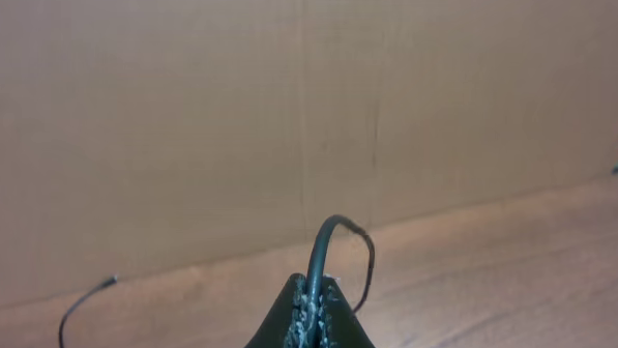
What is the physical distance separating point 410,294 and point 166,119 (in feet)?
1.68

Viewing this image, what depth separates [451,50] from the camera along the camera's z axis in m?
0.56

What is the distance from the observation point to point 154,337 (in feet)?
1.87

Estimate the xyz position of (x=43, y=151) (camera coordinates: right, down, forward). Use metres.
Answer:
(-0.394, -0.033, 0.504)

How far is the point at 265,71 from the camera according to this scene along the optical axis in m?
0.51

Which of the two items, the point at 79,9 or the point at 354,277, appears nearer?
the point at 79,9

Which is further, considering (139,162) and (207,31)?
(139,162)

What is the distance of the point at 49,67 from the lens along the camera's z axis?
0.45m

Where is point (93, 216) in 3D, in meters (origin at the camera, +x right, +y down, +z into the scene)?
(-0.369, 0.074, 0.581)

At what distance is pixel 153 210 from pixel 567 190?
94.2 centimetres

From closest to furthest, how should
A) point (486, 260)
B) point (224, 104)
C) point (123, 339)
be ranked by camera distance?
point (224, 104) < point (123, 339) < point (486, 260)

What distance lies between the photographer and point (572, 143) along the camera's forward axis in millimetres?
755

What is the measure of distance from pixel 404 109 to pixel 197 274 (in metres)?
0.51

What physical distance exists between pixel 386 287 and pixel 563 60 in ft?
1.79

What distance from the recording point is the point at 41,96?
1.521 ft

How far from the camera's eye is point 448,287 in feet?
2.01

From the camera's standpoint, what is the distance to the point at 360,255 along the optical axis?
68.4 centimetres

